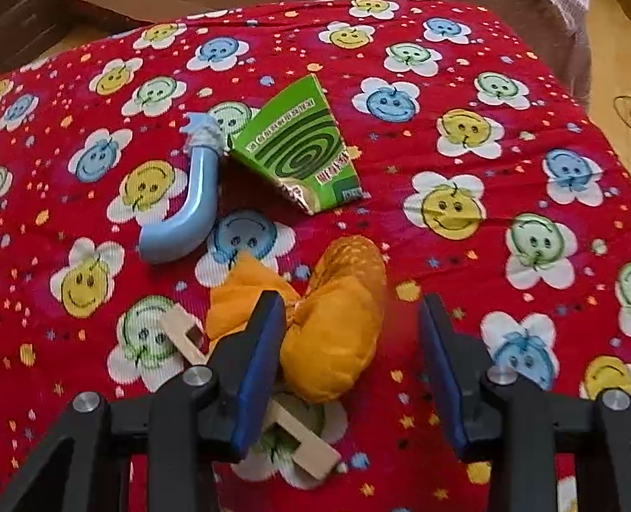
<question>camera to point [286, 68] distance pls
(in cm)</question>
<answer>roughly 21.2 centimetres</answer>
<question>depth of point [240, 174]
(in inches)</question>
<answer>roughly 6.8 inches</answer>
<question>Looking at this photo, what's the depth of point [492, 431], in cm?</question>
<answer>roughly 6.8 centimetres</answer>
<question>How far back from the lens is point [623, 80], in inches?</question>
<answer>roughly 43.7 inches</answer>
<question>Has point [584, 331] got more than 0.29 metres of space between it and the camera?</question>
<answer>no</answer>
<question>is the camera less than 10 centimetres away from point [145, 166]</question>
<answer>no</answer>
